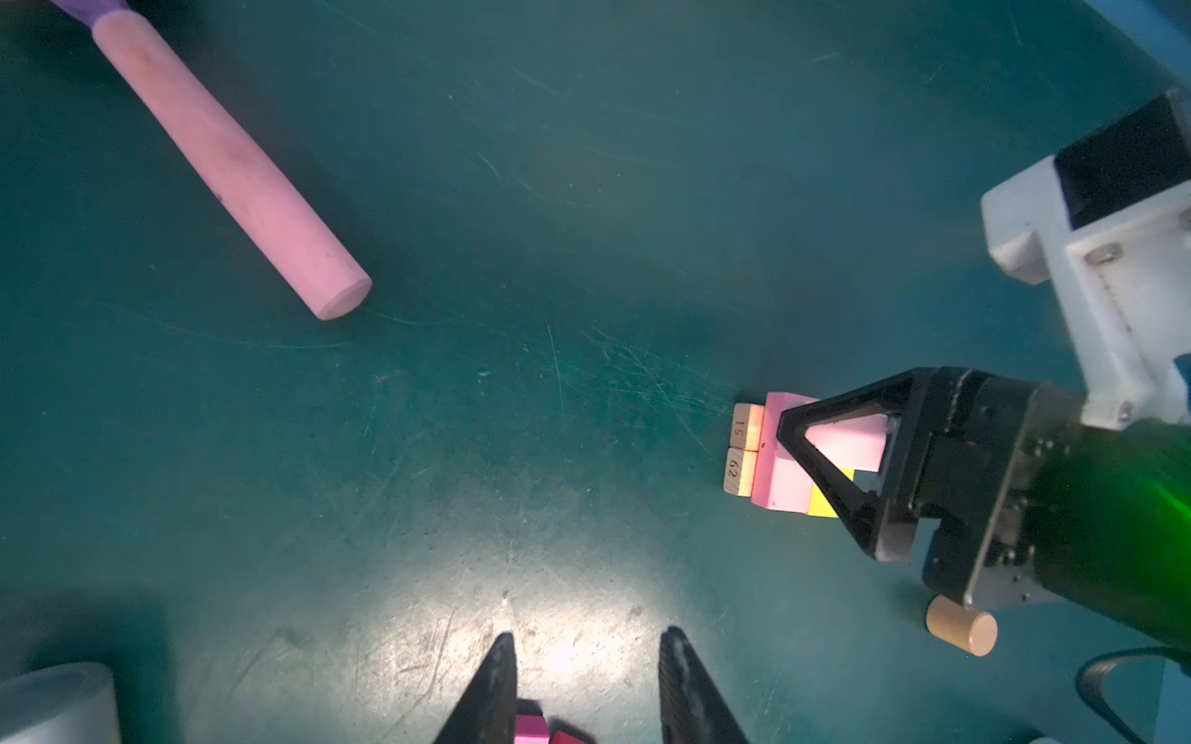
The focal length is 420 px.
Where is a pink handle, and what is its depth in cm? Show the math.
Location: (225, 162)
Endpoints: (205, 181), (254, 141)
Size in the image = √((254 − 205)² + (181 − 141)²) = 63 px
Actual size ≈ 2.2 cm
Distance from the camera = focal length × actual size / size in the image = 420 × 2.2 / 63 = 14.7 cm
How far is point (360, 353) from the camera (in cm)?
18.6
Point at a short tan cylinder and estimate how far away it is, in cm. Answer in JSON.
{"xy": [960, 625], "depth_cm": 29.1}
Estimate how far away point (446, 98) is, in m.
0.192
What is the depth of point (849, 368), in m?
0.276
